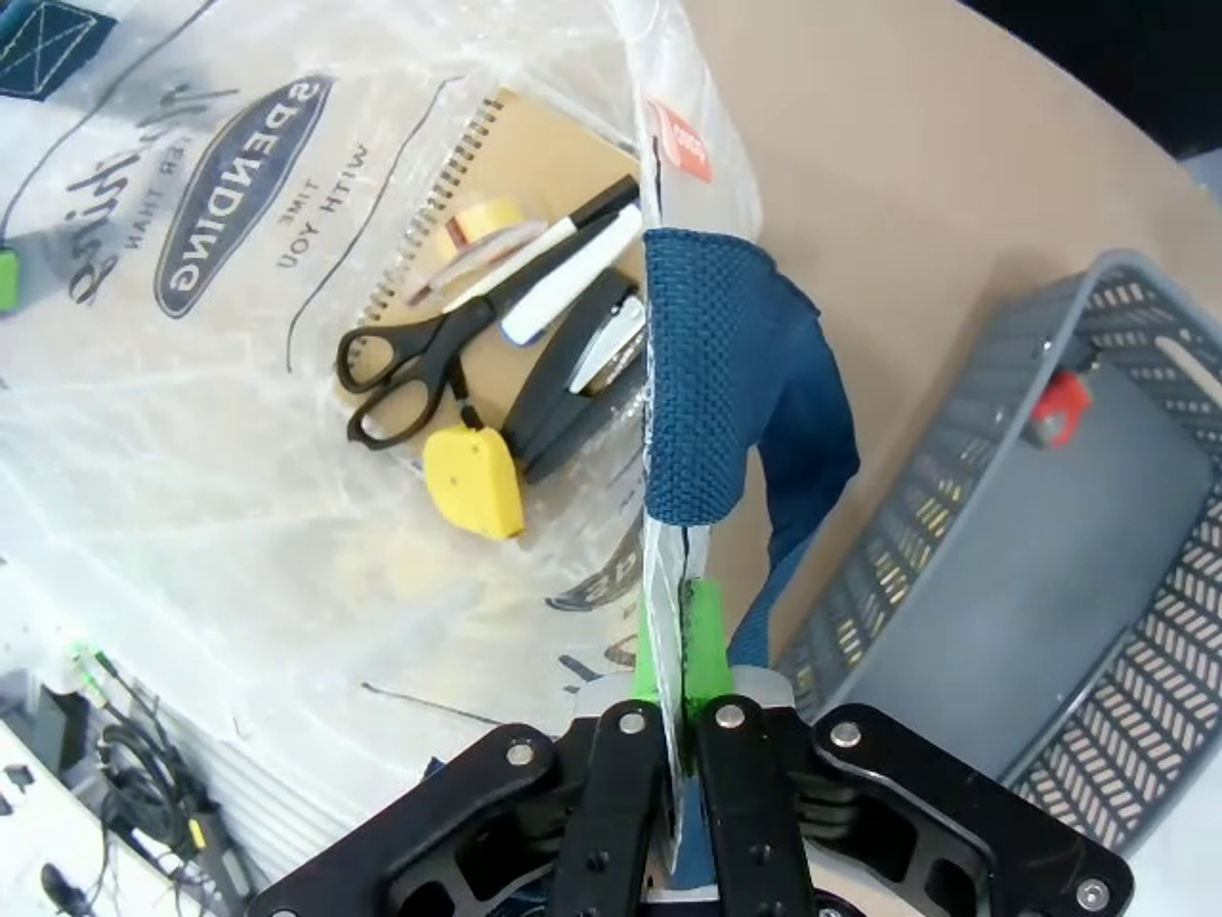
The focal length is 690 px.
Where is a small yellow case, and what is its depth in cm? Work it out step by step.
Pixel: (468, 463)
Opposite edges: (462, 427), (481, 534)
Apparent size = √((481 - 462)² + (534 - 427)²) = 109 px
True size ≈ 5.8 cm
Depth = focal length · true size / apparent size = 690 · 5.8 / 109 = 36.7 cm
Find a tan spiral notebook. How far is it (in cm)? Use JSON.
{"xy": [524, 151], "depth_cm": 36.6}
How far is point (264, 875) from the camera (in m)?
0.702
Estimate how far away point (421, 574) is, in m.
0.424
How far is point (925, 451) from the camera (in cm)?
34.0
